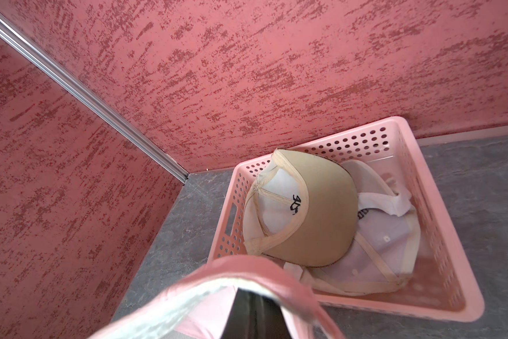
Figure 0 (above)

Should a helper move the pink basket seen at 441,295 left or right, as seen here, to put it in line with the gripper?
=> left
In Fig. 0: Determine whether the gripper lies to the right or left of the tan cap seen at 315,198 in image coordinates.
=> left
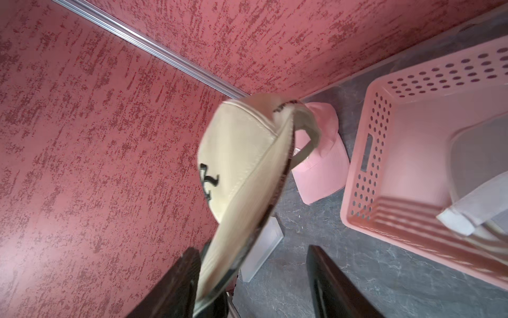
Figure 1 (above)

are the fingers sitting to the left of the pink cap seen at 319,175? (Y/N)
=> Y
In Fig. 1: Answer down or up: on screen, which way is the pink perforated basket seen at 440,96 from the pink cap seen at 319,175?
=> up
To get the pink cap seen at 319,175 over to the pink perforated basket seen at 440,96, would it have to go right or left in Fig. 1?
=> right
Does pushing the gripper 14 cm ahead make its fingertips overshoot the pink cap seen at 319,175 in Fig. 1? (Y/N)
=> N
